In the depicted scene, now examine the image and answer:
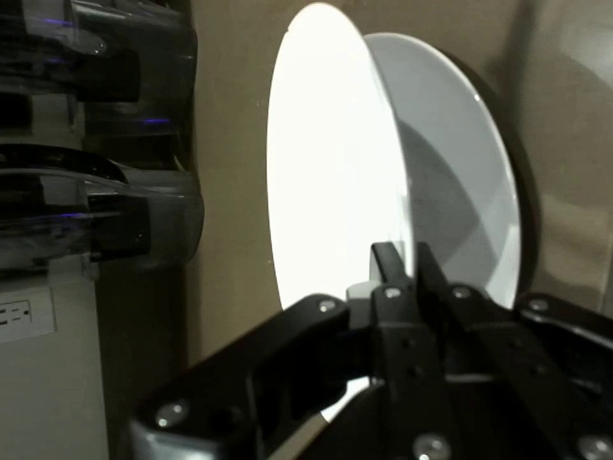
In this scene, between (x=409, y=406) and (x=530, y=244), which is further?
(x=530, y=244)

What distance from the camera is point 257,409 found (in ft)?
0.31

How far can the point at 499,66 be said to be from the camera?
19.4 cm

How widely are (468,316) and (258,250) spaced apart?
32.6cm

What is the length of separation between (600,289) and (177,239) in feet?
1.60

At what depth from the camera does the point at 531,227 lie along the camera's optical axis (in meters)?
0.19

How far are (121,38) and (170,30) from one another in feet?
0.17

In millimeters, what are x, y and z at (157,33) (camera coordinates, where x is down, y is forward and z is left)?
(-215, 518, 163)

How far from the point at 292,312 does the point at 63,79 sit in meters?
0.49

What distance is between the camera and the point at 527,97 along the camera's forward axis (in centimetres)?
18.5

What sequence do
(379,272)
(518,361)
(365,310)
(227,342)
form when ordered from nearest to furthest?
(518,361) < (365,310) < (379,272) < (227,342)

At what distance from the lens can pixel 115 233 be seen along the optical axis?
0.53 metres

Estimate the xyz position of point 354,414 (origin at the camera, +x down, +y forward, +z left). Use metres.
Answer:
(0.035, 0.087, -0.009)

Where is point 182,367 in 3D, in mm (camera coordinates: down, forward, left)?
(209, 718, 189)

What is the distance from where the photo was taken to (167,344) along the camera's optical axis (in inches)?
29.72

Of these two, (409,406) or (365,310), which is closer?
(409,406)

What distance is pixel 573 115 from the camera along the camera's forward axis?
16.9 cm

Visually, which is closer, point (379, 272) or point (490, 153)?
point (379, 272)

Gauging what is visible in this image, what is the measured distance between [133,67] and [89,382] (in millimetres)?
469

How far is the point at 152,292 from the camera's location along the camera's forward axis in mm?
723

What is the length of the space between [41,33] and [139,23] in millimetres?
95

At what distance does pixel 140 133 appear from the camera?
592mm

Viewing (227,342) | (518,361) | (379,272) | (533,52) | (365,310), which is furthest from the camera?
(227,342)
